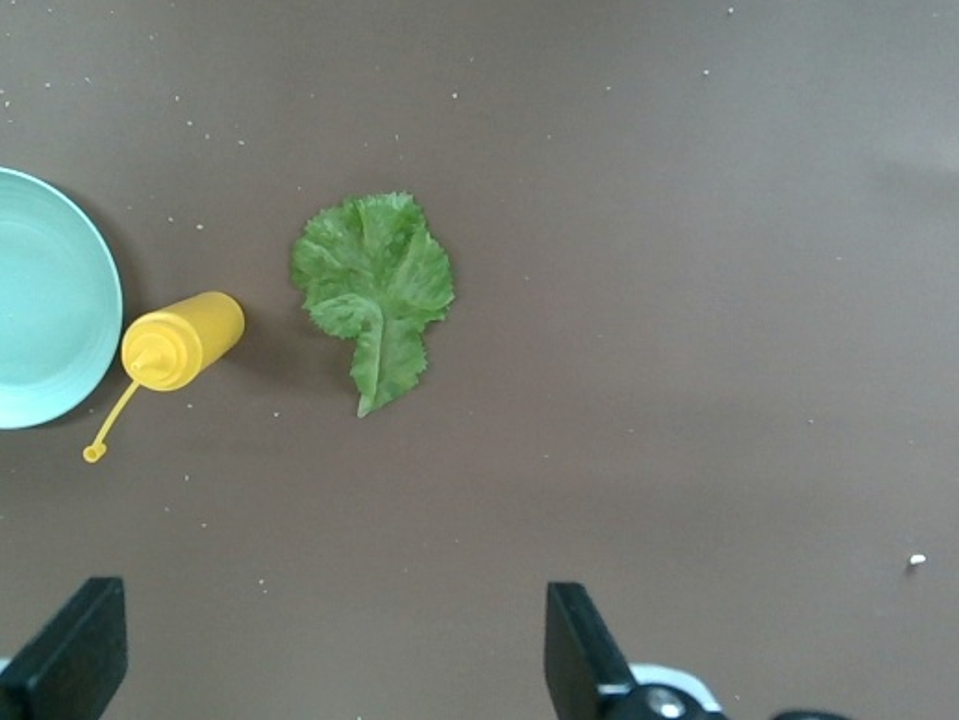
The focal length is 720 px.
If the yellow squeeze bottle located at (173,343) were pushed to the right in the image, would it end up nearer the photo's centre?
yes

Would a gripper starting at the right edge of the image have more or less risk of hitting the yellow squeeze bottle located at (173,343) than one at the left edge?
less

